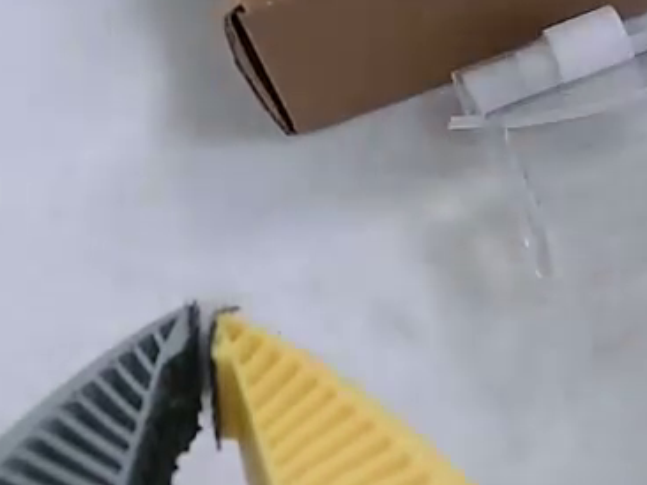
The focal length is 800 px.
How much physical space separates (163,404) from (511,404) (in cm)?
12.7

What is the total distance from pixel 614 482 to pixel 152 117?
0.195 metres

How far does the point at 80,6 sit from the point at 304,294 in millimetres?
182

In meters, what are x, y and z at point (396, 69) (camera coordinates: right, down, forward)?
(0.024, -0.056, 0.260)

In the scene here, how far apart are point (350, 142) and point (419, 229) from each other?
0.138 feet

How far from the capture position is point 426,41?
0.253 metres

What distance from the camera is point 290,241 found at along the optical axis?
0.257m

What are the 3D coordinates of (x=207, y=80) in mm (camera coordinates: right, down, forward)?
(-44, -62, 299)

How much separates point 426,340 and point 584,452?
0.048m

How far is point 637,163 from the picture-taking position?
0.775 feet

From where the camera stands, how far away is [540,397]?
0.215 metres

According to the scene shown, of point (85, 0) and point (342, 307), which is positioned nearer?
point (342, 307)

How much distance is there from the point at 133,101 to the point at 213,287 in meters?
0.092

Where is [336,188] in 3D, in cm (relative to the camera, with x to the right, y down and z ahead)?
(0.4, -1.8, 26.2)

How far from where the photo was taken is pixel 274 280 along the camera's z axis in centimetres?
25.2

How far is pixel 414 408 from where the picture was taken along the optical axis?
223 mm

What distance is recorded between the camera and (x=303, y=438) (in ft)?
0.342

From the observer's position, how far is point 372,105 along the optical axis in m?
0.271

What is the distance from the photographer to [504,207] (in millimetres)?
240

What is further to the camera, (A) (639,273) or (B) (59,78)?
(B) (59,78)

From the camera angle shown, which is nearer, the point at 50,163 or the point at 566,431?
the point at 566,431
